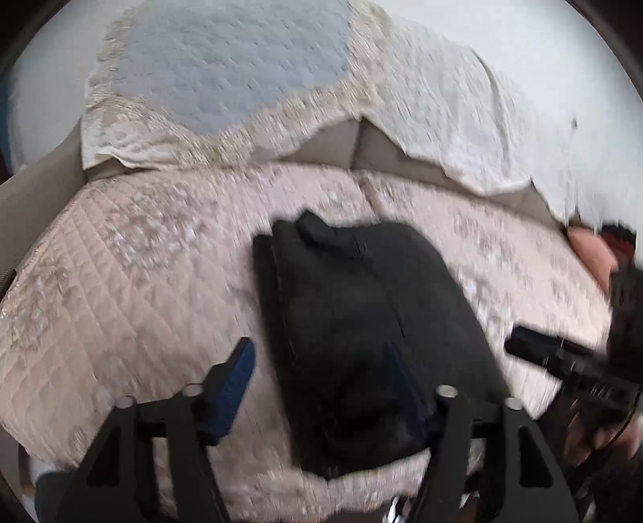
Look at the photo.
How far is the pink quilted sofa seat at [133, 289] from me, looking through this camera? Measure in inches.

Its depth is about 8.2 inches.

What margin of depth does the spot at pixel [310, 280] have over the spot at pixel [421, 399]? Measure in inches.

The spot at pixel [310, 280] is farther by 5.0 inches.

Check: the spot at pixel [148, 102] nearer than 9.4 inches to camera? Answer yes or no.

No

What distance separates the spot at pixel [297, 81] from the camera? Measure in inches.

About 15.9 inches.

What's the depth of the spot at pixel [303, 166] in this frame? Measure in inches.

Its depth is about 21.0 inches.

